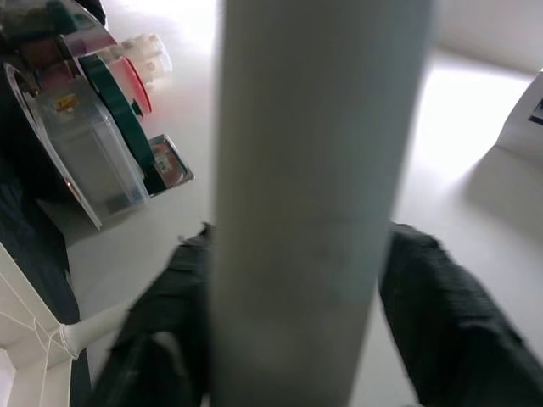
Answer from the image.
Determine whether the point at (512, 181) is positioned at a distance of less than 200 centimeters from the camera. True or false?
true
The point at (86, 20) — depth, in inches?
about 37.9 inches
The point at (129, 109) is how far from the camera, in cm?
about 82.2 centimeters
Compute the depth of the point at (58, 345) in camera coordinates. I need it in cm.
about 45.5 centimeters
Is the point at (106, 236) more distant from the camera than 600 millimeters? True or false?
true
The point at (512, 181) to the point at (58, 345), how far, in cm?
about 106.4 centimeters
